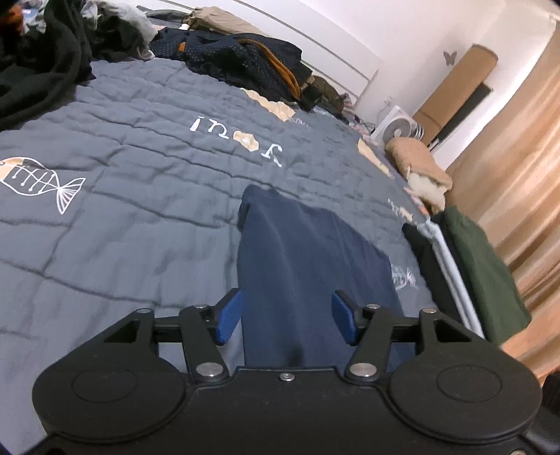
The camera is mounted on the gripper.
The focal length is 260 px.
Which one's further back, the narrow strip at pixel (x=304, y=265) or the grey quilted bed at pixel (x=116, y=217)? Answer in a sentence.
Seen from the camera, of the narrow strip at pixel (x=304, y=265) and the grey quilted bed at pixel (x=116, y=217) the further one is the narrow strip.
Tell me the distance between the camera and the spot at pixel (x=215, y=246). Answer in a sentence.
The distance from the camera to the spot at pixel (x=215, y=246) comes out to 27.0 cm.
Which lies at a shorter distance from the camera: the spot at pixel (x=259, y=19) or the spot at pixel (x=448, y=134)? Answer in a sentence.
Weighing the spot at pixel (x=259, y=19) against the spot at pixel (x=448, y=134) for camera distance, the nearer is the spot at pixel (x=259, y=19).
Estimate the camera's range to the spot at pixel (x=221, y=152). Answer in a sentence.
From the lens, the spot at pixel (x=221, y=152) is about 40.7 cm away.
